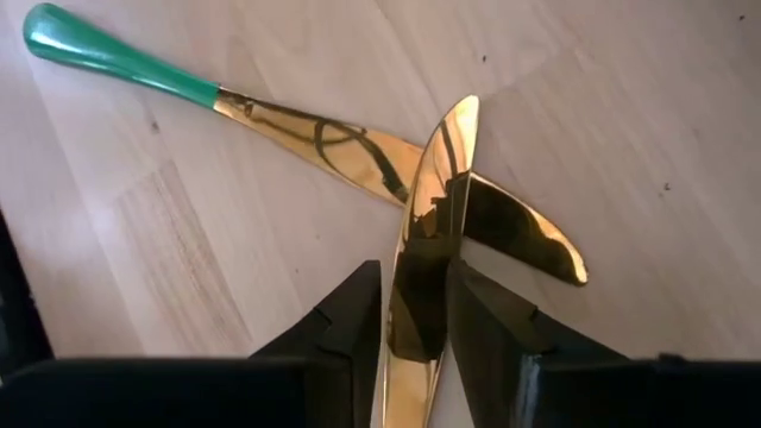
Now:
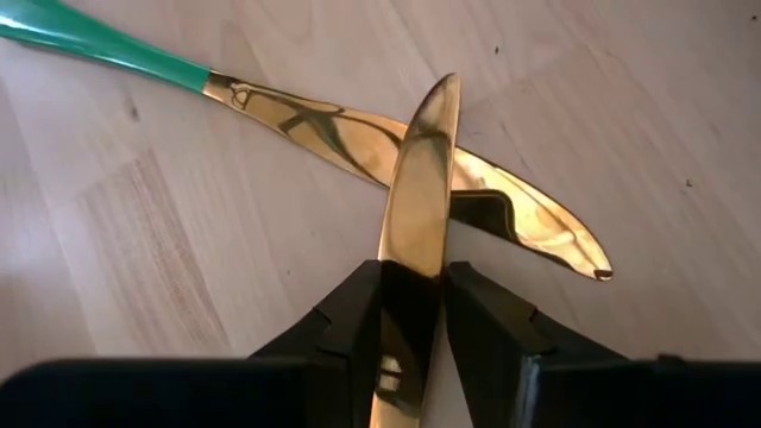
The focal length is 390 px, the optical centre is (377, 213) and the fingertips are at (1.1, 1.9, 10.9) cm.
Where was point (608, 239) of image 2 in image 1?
[585, 242]
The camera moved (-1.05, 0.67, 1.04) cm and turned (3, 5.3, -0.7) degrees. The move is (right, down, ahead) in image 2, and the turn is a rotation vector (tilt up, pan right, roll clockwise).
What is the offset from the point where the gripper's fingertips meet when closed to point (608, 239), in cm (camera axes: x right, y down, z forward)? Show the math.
Match in image 1: (585, 242)
Lens distortion: small
With the camera's turn undone = (585, 242) rotated by (-3, -5.3, 0.7) degrees = (541, 263)
Shift in x = 541 - 608 = -67 px
Pixels from centre = 541 - 377 = 164 px
Depth = (focal length · move right - pixels from centre · move ahead) / shift = (390 · (-1.05) - 164 · 1.04) / (-67) = (-409.5 - 170.56) / (-67) = -580.06 / (-67) = 8.7 cm
Right of the camera = (x - centre x) · depth / focal length = (608 - 377) · 8.7 / 390 = 5.2 cm
Down from the camera = (y - centre y) · depth / focal length = (239 - 213) · 8.7 / 390 = 0.6 cm
From the fingertips = (right, down, depth) - fingertips = (5.2, 0.6, 8.7) - (1.1, 1.9, 10.9) = (4.1, -1.3, -2.2) cm
Between the fingers? no
